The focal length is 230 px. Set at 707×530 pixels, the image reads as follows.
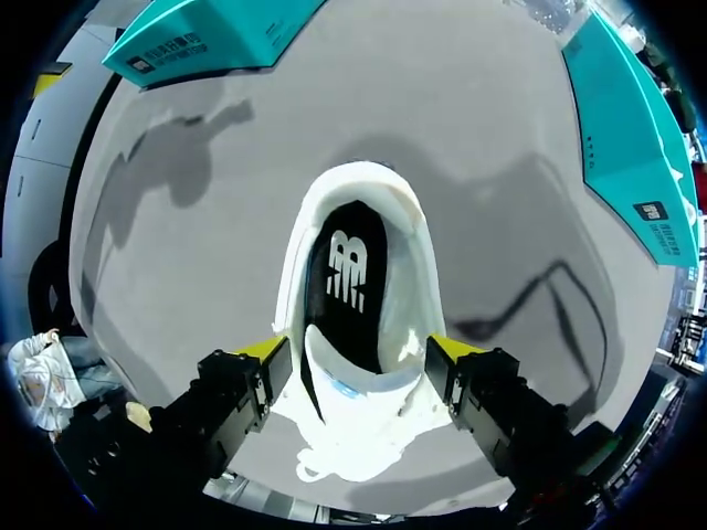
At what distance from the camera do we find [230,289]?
0.698 feet

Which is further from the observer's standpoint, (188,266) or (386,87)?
(188,266)

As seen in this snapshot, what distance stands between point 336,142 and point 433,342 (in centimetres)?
18.6

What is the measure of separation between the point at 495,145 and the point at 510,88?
99 mm

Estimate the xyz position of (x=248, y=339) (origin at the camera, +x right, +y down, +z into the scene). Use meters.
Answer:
(-0.115, 0.089, 0.213)

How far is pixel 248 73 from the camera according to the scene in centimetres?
20.6

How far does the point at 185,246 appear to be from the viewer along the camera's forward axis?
217 millimetres

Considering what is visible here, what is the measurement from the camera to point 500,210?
0.191 metres

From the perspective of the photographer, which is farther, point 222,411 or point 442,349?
point 442,349

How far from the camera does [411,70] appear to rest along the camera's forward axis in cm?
19.2

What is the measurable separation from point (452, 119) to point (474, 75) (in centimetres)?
8.3

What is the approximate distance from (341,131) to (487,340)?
0.809 ft

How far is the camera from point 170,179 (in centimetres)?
21.7

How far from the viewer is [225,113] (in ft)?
0.685

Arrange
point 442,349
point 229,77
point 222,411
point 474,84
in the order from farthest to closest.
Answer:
point 229,77
point 474,84
point 442,349
point 222,411

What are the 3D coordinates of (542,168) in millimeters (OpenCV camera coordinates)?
(201, -94, 184)

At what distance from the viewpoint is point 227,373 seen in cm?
6.3

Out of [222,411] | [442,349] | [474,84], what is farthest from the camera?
[474,84]

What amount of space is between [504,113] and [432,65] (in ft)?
0.314

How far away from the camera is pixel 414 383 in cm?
11.9

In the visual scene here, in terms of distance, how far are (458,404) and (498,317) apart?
0.531 ft

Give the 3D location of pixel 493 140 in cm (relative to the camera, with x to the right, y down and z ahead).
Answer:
(13.6, -11.5, 18.9)

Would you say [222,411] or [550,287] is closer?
[222,411]
